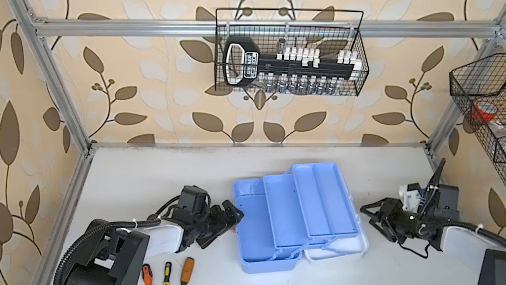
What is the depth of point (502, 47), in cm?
91.8
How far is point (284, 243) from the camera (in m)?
0.897
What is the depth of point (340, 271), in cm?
95.0
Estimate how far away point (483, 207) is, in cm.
102.5
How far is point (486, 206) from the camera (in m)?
1.019
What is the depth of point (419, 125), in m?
1.208
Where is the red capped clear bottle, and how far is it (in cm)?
(486, 113), 82.1 cm
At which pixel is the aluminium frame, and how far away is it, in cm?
(496, 32), 92.7 cm
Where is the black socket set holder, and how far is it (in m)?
(291, 69), 0.852 m
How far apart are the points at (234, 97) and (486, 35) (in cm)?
68.5
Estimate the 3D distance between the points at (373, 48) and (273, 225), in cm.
55.4
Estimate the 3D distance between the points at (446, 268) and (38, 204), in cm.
111.1
